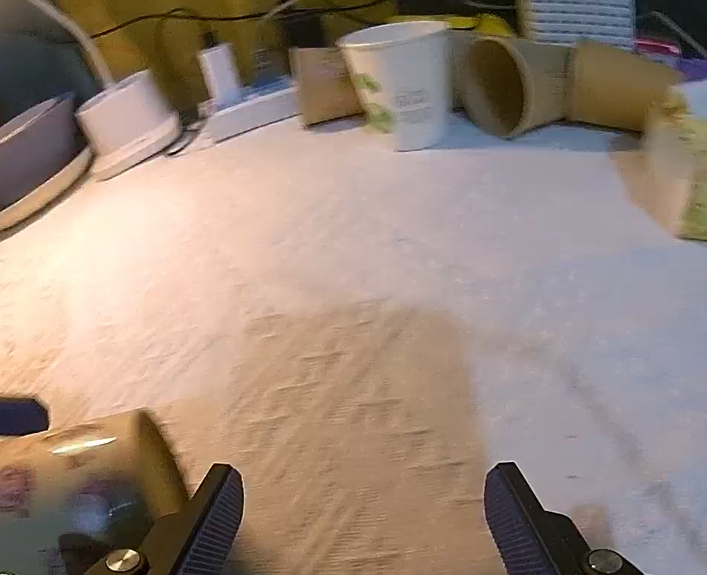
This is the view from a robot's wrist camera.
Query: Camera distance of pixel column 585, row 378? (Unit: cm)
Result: 14.8
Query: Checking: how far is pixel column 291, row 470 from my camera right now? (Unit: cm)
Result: 14.7
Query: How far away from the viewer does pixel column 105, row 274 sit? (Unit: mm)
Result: 269
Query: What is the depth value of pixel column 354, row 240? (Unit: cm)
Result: 23.7
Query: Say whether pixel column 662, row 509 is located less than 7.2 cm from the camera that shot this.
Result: no
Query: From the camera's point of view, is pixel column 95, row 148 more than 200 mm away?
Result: yes
